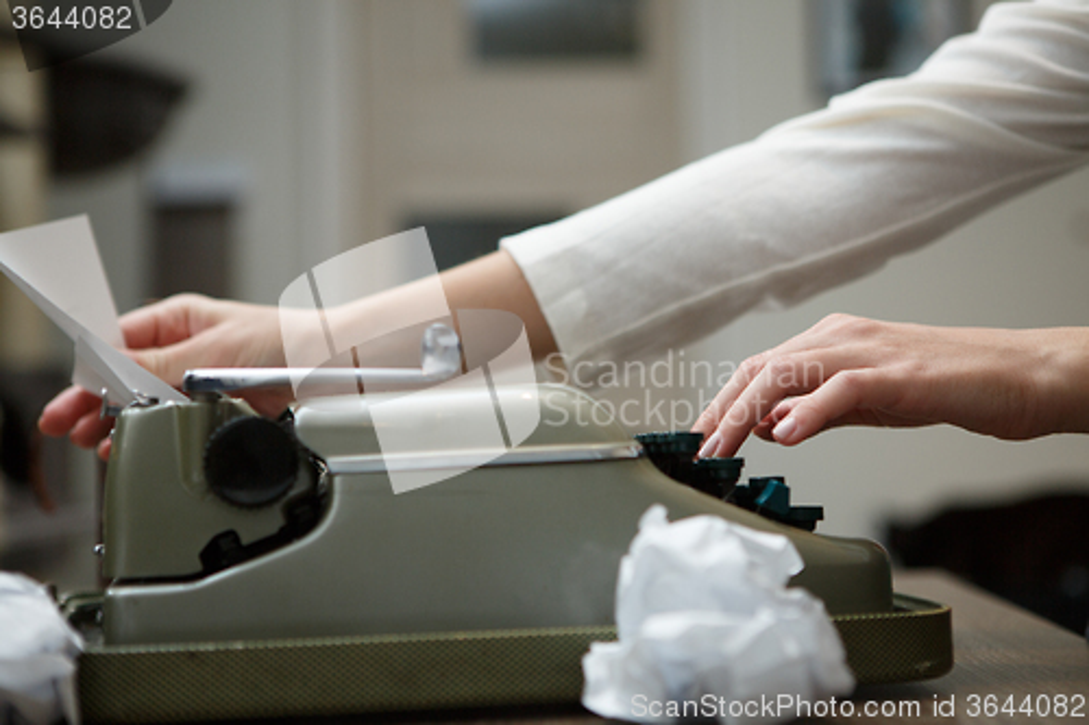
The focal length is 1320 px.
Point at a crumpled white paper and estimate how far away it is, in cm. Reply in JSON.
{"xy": [713, 628], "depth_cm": 42.4}
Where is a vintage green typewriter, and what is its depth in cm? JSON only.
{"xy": [412, 551], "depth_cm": 49.8}
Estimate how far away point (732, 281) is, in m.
0.699
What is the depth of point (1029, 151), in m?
0.686
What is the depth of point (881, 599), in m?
0.510
